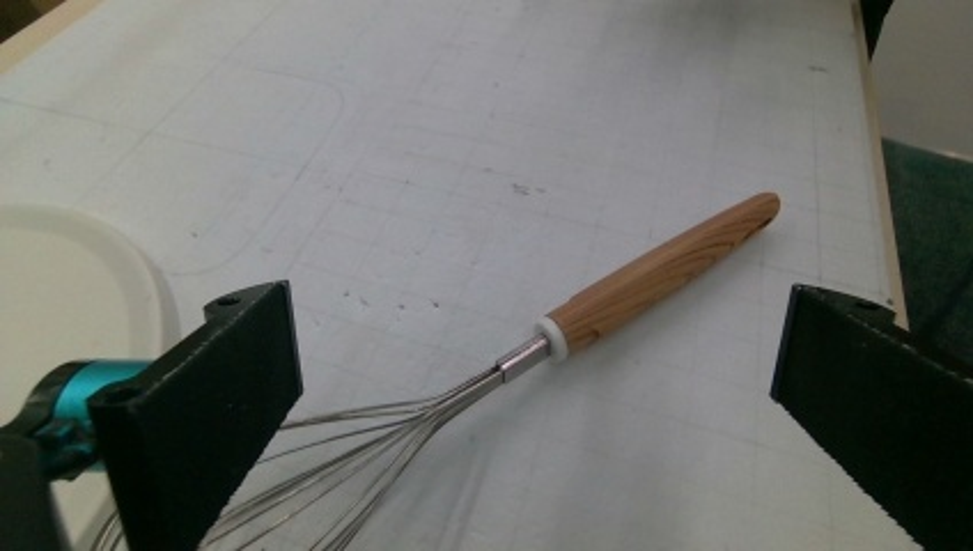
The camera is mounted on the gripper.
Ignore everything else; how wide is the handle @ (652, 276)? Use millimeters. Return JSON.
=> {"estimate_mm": 17}
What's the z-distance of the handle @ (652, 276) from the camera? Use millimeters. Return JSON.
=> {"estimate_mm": 189}
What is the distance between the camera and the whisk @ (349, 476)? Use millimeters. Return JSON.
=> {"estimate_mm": 170}
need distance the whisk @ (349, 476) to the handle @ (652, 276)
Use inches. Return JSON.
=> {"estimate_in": 5.2}
